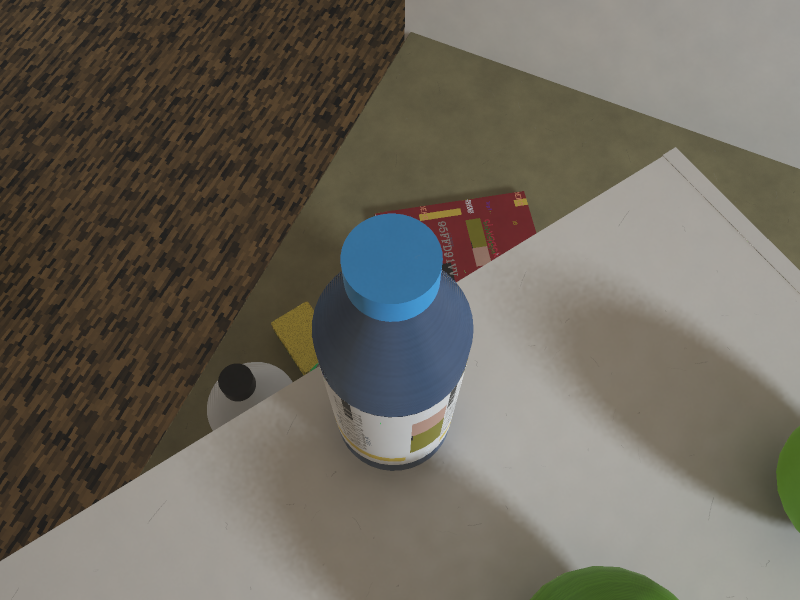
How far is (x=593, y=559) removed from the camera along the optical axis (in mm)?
334

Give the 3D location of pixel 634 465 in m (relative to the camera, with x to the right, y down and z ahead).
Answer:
(0.118, 0.083, 0.352)

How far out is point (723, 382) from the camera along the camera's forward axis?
14.58 inches

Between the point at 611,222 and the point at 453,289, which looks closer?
the point at 453,289

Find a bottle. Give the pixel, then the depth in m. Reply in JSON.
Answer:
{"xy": [392, 342], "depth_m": 0.223}

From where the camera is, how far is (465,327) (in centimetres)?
24.6

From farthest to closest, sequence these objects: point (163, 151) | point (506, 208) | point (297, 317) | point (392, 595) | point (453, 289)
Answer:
point (163, 151) > point (506, 208) > point (297, 317) > point (392, 595) > point (453, 289)

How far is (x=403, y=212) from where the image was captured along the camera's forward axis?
1.023 metres

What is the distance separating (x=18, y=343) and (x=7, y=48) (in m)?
0.955

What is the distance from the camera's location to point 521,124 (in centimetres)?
111.1

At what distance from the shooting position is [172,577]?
330 mm

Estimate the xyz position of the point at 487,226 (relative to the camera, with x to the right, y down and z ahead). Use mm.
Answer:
(126, -106, 1014)

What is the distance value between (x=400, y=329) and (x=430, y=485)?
0.153 meters

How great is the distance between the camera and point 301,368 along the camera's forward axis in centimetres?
91.0

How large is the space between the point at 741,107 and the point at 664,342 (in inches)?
31.52

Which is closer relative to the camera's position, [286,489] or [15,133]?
[286,489]

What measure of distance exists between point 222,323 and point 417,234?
1561mm

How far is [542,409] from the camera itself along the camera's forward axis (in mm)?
364
